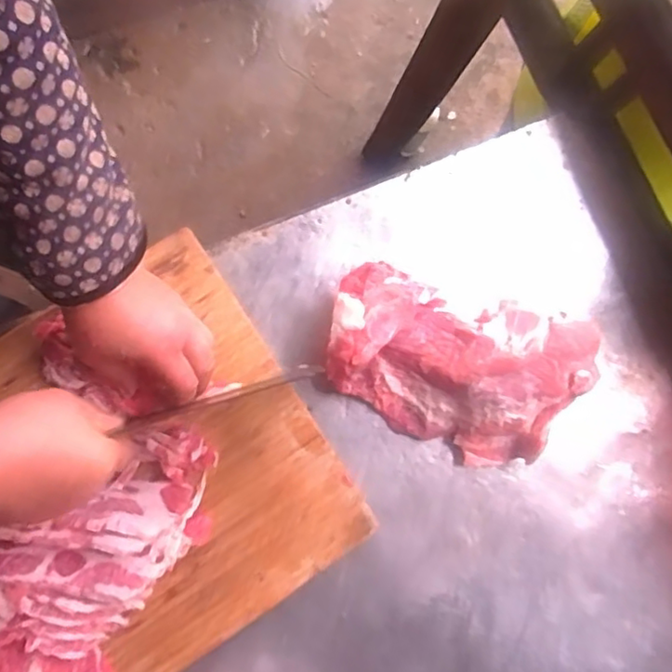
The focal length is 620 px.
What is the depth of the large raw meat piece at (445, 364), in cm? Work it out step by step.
Edges: (332, 309), (595, 384)
True span ≈ 23.1 cm
Apparent span = √((595 − 332)² + (384 − 309)²) = 273 px
Distance from the camera = focal length × true span ÷ apparent span = 620 × 23.1 ÷ 273 = 52.5 cm
